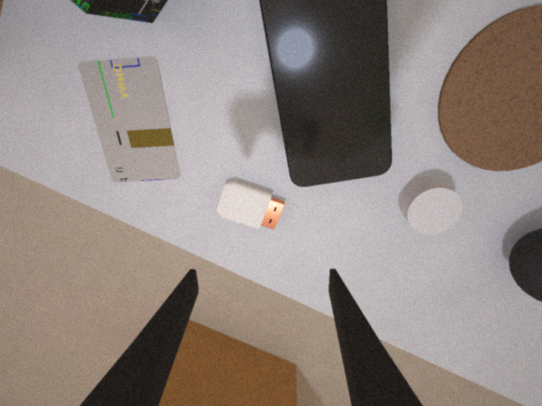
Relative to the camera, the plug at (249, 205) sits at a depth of 25.3 cm.
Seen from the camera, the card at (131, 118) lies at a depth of 23.6 cm.
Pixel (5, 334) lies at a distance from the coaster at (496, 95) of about 206.9 cm.
